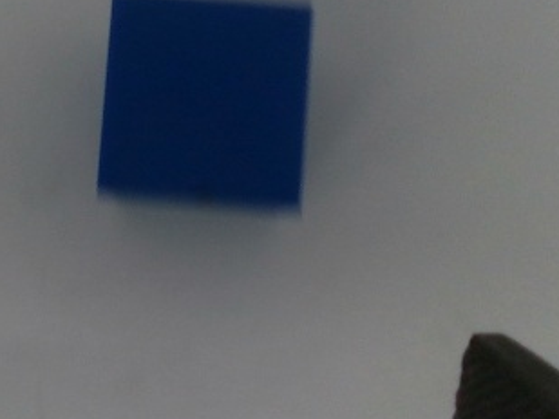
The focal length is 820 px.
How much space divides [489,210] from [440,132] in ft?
0.090

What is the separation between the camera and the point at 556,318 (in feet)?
0.856

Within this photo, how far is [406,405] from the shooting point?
0.835ft

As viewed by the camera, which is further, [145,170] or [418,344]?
[418,344]

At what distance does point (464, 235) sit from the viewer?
0.259 meters

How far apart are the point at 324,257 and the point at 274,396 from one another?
4.4 cm

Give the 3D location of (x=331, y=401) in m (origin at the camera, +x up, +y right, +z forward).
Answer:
(-0.057, 0.015, 0.252)

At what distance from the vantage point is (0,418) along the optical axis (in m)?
0.238

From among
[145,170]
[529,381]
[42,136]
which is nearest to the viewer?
[529,381]

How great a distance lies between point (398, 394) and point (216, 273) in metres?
0.065

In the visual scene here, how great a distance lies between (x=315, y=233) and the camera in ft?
0.830

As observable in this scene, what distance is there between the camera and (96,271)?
244mm

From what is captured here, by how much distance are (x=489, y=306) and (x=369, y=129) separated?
6.3 centimetres

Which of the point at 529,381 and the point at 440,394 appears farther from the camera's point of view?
the point at 440,394

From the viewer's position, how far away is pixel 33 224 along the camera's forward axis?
24.2cm

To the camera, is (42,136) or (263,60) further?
(42,136)

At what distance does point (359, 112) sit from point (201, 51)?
0.243 ft

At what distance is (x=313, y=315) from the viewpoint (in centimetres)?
25.2

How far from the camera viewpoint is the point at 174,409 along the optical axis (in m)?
0.246

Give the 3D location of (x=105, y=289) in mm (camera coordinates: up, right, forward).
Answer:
(-25, -52, 244)

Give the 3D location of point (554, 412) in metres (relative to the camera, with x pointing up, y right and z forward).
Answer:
(-0.023, 0.030, 0.098)

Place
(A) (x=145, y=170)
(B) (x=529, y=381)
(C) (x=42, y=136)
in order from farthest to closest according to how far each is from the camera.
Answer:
1. (C) (x=42, y=136)
2. (A) (x=145, y=170)
3. (B) (x=529, y=381)

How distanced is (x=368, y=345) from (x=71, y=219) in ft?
0.318
